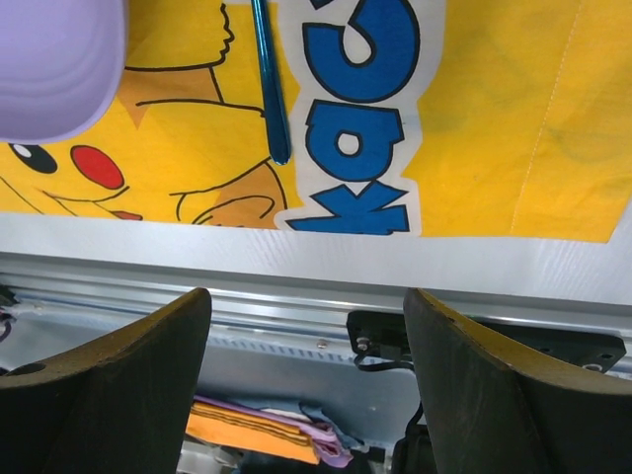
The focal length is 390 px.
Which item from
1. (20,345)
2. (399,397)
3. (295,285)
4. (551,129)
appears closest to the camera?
(551,129)

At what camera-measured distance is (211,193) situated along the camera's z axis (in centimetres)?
23.3

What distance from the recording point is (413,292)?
5.52 inches

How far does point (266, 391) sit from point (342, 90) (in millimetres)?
486

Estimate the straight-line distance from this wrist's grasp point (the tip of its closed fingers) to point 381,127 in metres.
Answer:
0.080

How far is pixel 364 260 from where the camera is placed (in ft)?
0.851

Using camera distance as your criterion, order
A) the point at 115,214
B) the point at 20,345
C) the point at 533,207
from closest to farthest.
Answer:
the point at 533,207
the point at 115,214
the point at 20,345

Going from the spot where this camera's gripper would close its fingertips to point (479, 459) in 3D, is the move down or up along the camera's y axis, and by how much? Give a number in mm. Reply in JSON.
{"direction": "down", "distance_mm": 28}

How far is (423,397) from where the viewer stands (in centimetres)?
12.6

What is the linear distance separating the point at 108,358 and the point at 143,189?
18.4 cm

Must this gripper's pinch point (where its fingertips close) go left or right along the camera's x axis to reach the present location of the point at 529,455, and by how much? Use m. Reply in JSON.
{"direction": "right", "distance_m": 0.041}

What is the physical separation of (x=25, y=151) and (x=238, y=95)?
0.525 ft

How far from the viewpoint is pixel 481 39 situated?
133 mm

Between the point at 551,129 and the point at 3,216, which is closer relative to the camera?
the point at 551,129

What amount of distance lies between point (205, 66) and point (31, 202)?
20.8 cm

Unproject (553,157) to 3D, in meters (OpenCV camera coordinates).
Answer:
(0.102, -0.036, 0.165)

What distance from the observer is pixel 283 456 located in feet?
2.363

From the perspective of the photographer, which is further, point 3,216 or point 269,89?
point 3,216

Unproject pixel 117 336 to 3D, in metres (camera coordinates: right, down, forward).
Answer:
(-0.049, 0.024, 0.095)

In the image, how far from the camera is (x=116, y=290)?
1.273ft

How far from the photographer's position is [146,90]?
18.0cm

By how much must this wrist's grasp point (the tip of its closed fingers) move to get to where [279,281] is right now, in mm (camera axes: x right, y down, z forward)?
(-25, 14, 165)

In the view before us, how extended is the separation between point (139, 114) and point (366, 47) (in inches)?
4.67

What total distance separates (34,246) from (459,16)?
1.262 feet

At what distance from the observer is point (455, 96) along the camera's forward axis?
0.496 feet

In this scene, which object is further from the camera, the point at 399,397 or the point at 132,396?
the point at 399,397

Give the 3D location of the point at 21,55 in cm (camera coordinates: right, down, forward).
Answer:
(-13.5, -8.4, 17.5)
